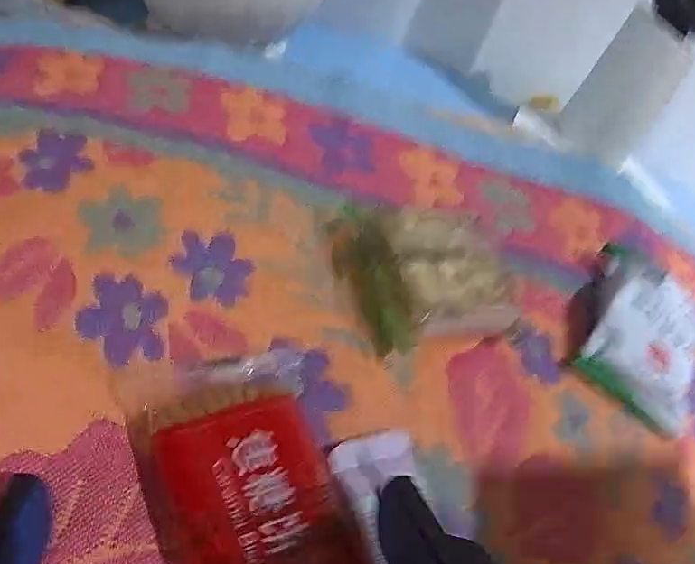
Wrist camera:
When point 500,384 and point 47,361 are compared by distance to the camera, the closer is point 47,361.
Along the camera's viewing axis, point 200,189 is 17.5 cm out.
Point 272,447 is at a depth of 11.8 cm.
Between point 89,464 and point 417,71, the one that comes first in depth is point 89,464.
